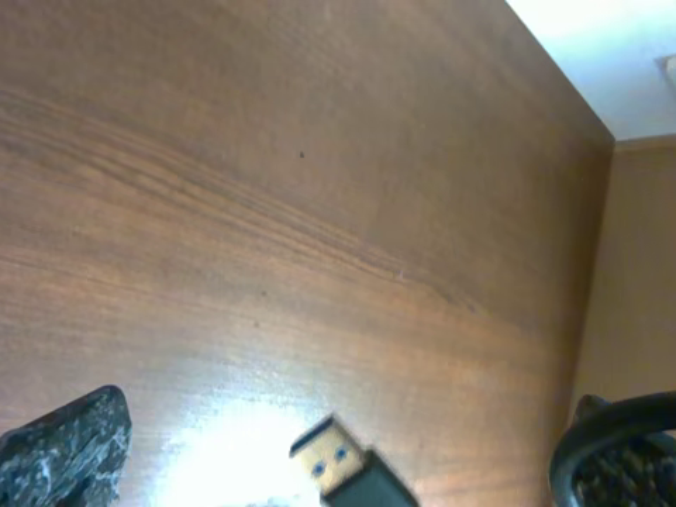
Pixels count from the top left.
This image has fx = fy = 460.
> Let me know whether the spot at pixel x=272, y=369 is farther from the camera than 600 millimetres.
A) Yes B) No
B
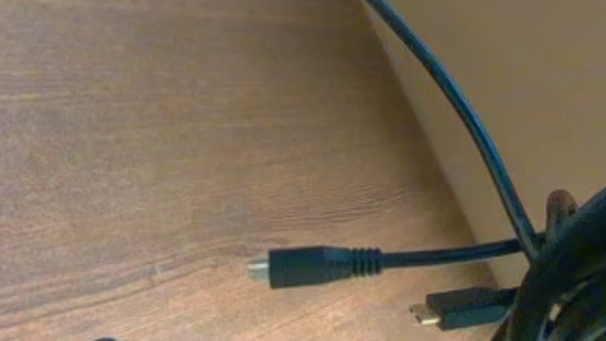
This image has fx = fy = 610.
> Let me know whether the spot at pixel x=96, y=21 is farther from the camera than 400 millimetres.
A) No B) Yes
B
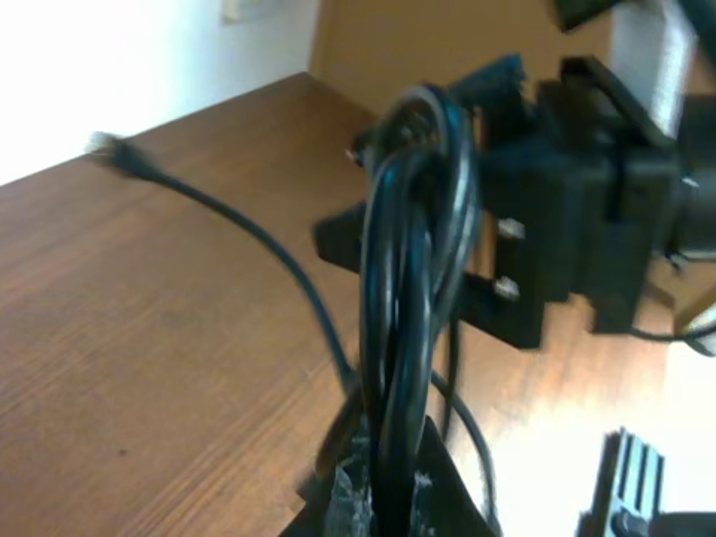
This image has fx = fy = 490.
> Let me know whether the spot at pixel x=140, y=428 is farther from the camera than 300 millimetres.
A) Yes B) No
A
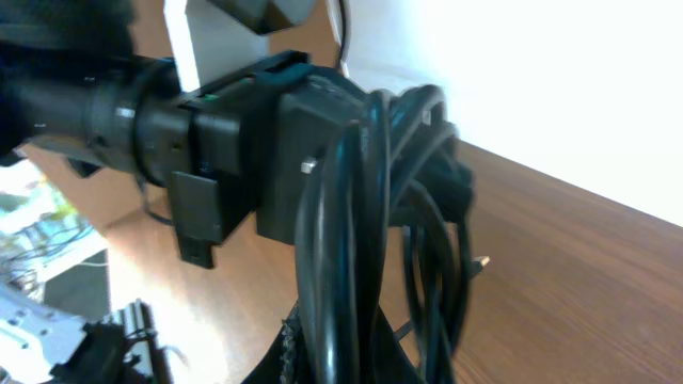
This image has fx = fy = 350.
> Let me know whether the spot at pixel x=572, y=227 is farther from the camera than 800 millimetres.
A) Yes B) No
B
